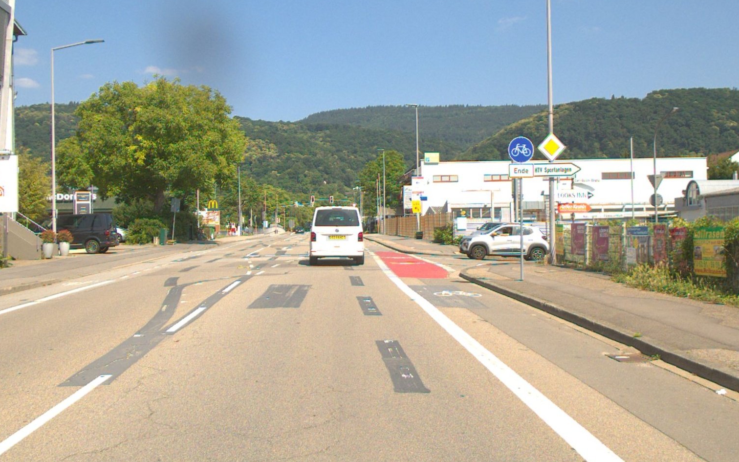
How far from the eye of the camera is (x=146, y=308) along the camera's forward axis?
47.6ft

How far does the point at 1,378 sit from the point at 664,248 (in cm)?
1287

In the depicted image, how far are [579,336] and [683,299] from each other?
10.8 ft

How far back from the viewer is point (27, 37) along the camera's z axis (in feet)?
133

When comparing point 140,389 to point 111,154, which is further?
point 111,154

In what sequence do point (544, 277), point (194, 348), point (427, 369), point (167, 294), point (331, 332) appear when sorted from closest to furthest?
1. point (427, 369)
2. point (194, 348)
3. point (331, 332)
4. point (167, 294)
5. point (544, 277)

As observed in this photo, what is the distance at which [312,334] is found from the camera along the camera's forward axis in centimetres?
1089

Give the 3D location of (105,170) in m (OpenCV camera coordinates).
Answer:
(-18.21, -4.00, 53.87)

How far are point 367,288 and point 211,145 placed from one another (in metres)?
37.8

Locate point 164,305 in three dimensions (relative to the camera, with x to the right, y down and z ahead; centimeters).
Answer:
(-389, 135, 1488)

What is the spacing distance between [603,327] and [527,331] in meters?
1.04

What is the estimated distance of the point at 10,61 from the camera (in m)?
37.1

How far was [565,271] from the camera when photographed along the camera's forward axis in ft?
68.1

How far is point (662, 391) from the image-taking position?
7.48m

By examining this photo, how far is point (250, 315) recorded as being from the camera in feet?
43.0

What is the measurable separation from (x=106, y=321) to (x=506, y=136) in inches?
406

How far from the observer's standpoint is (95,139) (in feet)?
176

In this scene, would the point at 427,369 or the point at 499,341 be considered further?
the point at 499,341

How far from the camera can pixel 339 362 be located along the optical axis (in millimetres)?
8822

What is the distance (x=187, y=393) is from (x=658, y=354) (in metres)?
5.42

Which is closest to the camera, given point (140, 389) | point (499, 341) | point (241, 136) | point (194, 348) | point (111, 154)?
point (140, 389)

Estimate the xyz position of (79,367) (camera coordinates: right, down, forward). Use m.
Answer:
(-3.18, 1.43, 8.60)

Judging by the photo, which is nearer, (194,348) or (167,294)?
(194,348)
